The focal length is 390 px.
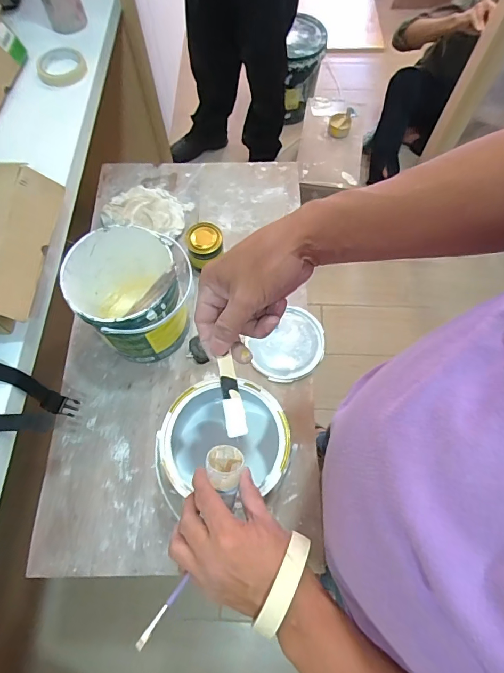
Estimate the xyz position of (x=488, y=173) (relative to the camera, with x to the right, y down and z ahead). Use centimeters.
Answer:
(19.5, -13.5, 32.6)

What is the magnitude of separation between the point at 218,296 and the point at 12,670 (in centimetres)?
139.3

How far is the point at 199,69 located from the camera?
147.9 cm

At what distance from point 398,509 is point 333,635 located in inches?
6.06

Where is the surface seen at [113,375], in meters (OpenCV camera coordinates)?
(-0.263, 0.073, 0.748)

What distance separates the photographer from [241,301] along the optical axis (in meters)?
0.353

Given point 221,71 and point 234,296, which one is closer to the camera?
point 234,296

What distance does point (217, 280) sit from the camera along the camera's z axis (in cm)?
36.4

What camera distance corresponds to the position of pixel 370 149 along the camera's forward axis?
1921 millimetres

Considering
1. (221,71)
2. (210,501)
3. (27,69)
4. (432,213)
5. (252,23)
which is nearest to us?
(432,213)

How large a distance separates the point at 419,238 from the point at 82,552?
665 millimetres

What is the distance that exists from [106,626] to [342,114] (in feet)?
6.290

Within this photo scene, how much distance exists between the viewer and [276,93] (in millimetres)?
1491

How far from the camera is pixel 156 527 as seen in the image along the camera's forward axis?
64.4cm

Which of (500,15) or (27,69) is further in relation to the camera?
(500,15)

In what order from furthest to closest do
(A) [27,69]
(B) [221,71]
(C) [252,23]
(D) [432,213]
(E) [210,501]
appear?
(B) [221,71] → (C) [252,23] → (A) [27,69] → (E) [210,501] → (D) [432,213]

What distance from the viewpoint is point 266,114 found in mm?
1536

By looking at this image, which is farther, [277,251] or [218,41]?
[218,41]

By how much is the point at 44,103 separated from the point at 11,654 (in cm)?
144.9

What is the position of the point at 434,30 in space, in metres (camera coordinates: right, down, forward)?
(0.619, -1.037, 1.338)

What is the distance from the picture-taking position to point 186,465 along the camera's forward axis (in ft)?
1.998

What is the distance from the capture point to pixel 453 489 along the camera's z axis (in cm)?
21.0

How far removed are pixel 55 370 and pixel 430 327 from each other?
1.355m
